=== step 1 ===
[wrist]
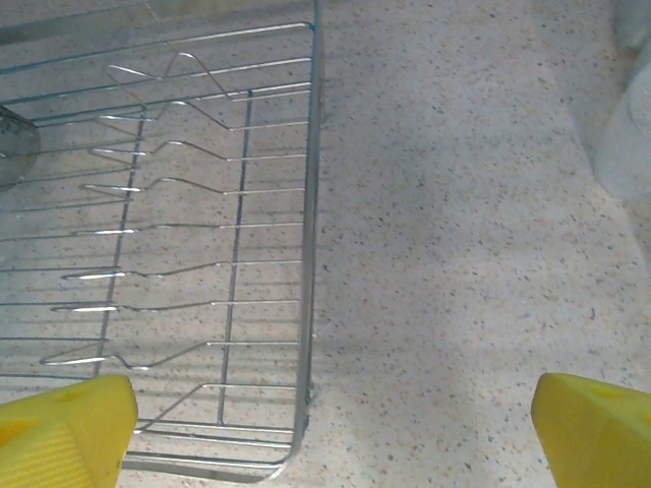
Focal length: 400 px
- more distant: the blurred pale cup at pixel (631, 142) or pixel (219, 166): pixel (219, 166)
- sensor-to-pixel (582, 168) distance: 29.8cm
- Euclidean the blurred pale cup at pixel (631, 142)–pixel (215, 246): 30.5cm
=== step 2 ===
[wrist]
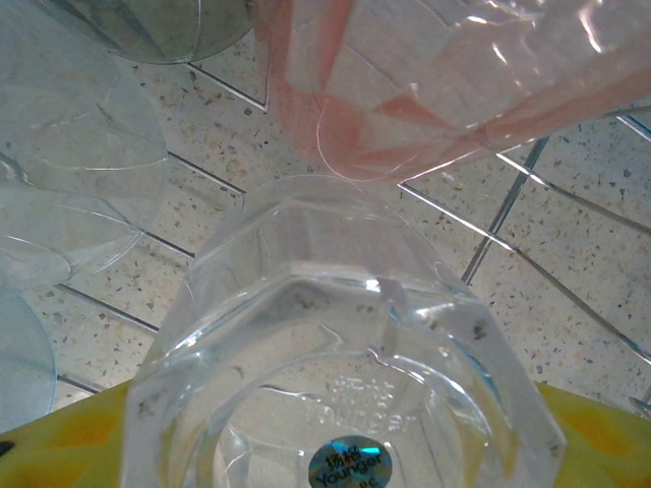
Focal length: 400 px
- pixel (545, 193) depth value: 18.8cm
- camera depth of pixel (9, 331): 16.0cm
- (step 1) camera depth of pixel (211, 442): 30.0cm
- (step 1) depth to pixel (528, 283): 28.4cm
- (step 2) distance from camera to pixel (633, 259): 19.9cm
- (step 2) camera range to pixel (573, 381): 20.2cm
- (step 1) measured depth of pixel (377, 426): 27.8cm
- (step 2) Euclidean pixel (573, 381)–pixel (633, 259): 6.9cm
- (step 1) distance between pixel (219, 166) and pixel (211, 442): 23.5cm
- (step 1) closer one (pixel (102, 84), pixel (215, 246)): pixel (215, 246)
